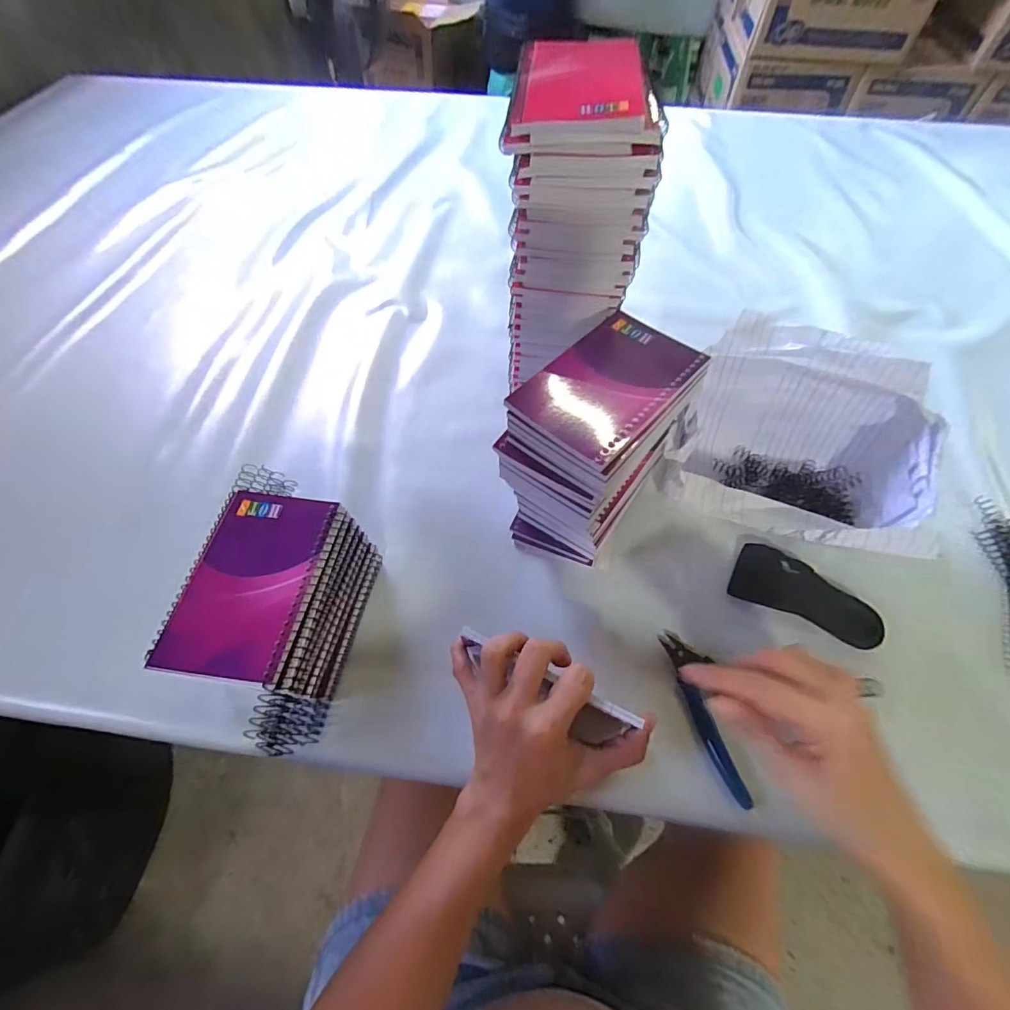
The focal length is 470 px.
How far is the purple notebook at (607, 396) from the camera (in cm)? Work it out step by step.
Edge pixels: (670, 337), (553, 463)
Actual size ≈ 11.8 cm
Size in the image = √((670 − 553)² + (463 − 337)²) = 172 px
Depth = focal length × actual size ÷ size in the image = 470 × 11.8 ÷ 172 = 32.2 cm
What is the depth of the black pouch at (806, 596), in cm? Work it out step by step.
Edge pixels: (734, 565), (885, 629)
Actual size ≈ 14.5 cm
Size in the image = √((885 − 734)² + (629 − 565)²) = 164 px
Depth = focal length × actual size ÷ size in the image = 470 × 14.5 ÷ 164 = 41.6 cm
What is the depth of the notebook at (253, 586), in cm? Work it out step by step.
Edge pixels: (279, 495), (203, 676)
Actual size ≈ 13.5 cm
Size in the image = √((279 − 203)² + (676 − 495)²) = 196 px
Depth = focal length × actual size ÷ size in the image = 470 × 13.5 ÷ 196 = 32.4 cm
